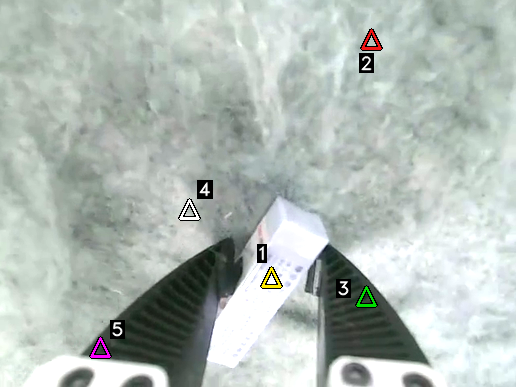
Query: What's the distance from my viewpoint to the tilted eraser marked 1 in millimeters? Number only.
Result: 109
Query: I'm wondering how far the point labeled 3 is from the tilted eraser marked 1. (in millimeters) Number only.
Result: 28
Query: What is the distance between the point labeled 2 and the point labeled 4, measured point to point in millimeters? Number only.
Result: 69
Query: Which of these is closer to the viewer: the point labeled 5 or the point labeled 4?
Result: point labeled 5
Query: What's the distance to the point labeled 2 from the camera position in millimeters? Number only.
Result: 90
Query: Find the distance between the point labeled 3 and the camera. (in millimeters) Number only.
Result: 101
